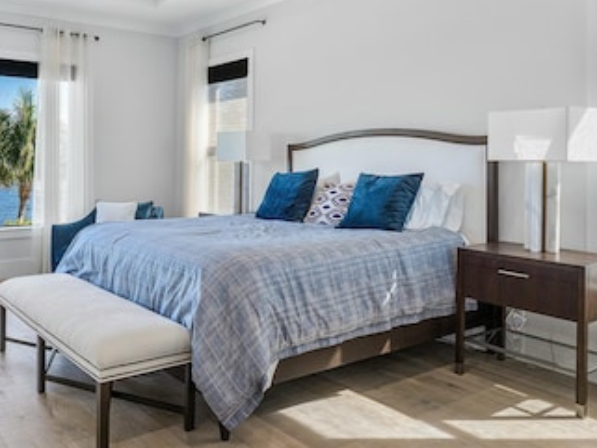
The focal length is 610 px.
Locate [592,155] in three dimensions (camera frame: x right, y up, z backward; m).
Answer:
(1.46, 0.36, -3.28)

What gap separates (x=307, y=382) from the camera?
3394 millimetres

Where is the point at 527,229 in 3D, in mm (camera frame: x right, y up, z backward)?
(1207, -17, -3475)

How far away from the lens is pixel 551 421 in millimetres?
3012

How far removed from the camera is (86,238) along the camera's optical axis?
12.2 feet

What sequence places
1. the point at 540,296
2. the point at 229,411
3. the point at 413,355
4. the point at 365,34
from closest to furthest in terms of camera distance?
1. the point at 229,411
2. the point at 540,296
3. the point at 413,355
4. the point at 365,34

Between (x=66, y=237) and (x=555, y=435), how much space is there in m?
4.06

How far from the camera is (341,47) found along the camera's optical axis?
192 inches

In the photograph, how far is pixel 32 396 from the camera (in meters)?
2.95

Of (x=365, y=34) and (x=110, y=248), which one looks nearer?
(x=110, y=248)

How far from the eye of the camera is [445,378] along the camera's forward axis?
3.52m

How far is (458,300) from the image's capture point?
3.56 meters

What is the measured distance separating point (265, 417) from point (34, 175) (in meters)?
3.99

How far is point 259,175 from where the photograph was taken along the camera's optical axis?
5686 millimetres

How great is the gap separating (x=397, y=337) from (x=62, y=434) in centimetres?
179

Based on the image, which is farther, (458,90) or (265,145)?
(265,145)

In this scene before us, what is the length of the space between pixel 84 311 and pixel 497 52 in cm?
290

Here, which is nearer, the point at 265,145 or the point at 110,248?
the point at 110,248

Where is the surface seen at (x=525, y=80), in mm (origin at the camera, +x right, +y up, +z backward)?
(1332, 864, -3780)

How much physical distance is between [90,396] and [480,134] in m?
2.80

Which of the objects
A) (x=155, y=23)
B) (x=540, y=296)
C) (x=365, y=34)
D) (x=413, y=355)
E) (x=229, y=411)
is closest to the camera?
(x=229, y=411)

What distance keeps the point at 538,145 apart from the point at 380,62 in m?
1.68

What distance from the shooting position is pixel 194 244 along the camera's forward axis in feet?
10.2
